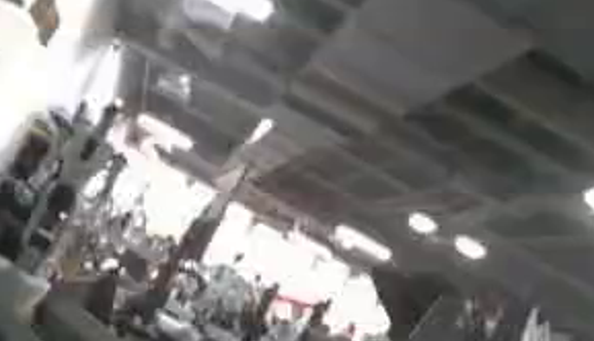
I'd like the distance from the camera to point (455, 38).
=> Around 5.476 m.
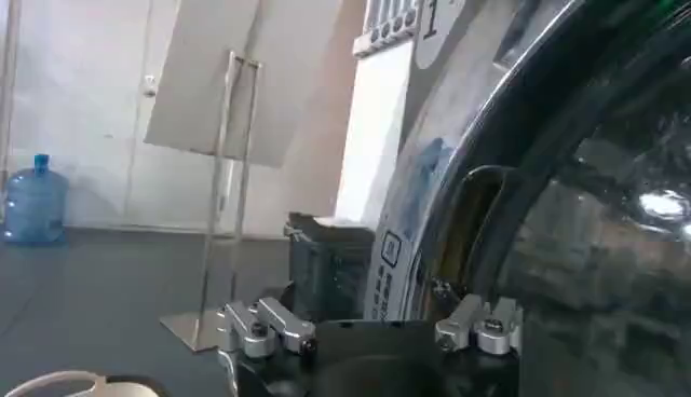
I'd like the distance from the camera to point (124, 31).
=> Around 2.690 m.
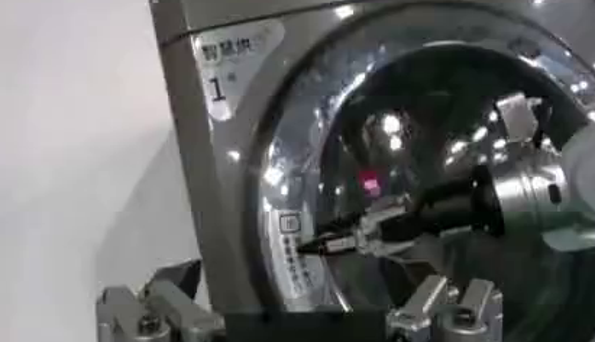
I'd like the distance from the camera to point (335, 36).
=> Around 0.647 m.
